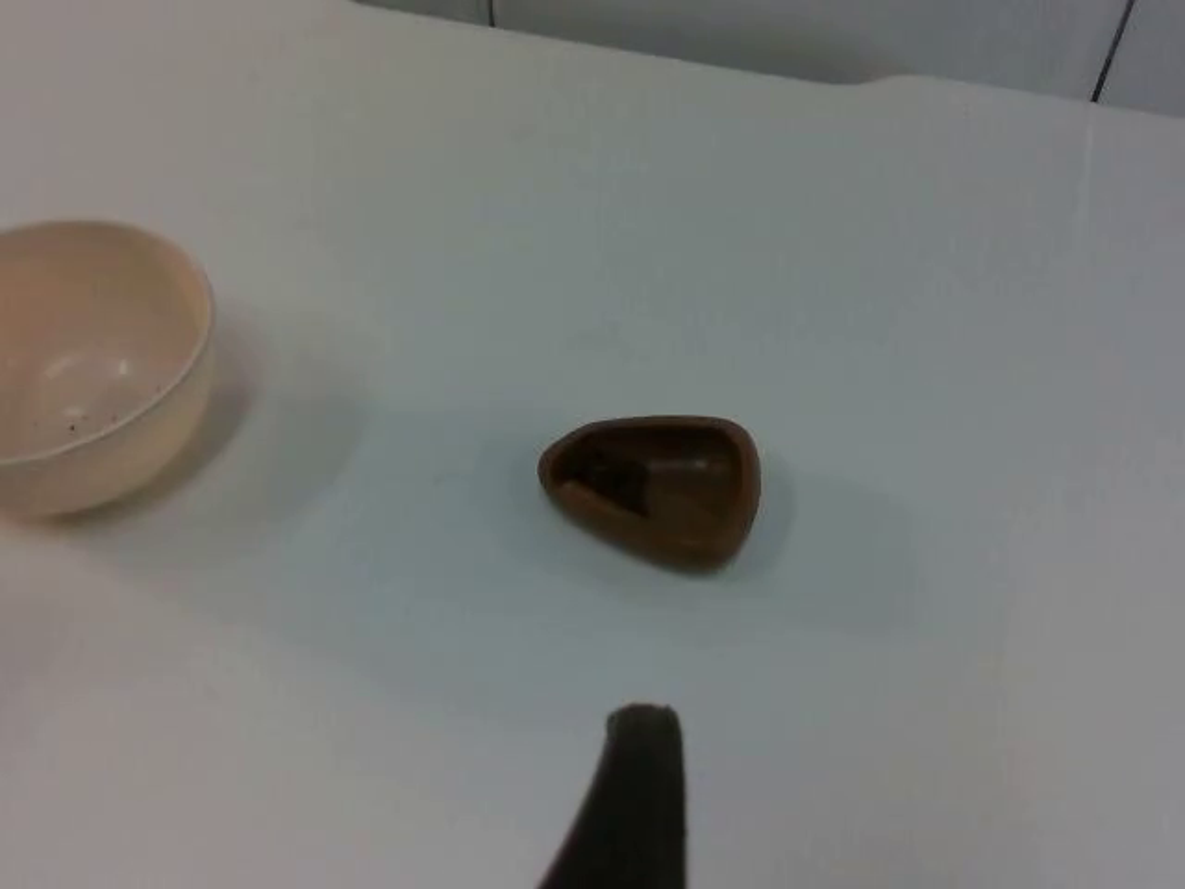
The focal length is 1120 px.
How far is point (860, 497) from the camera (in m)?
0.495
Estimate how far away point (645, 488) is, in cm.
49.4
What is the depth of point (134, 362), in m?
0.535
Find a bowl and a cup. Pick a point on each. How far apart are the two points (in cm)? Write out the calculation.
Bowl: at (93, 362), depth ≈ 53.6 cm
Cup: at (658, 486), depth ≈ 49.6 cm
Difference across the image ≈ 27.0 cm
Depth difference = 53.6 − 49.6 = 4.0 cm
Straight-line distance = √(difference across the image² + depth difference²) = √(27.0² + 4.0²) = 27.3 cm
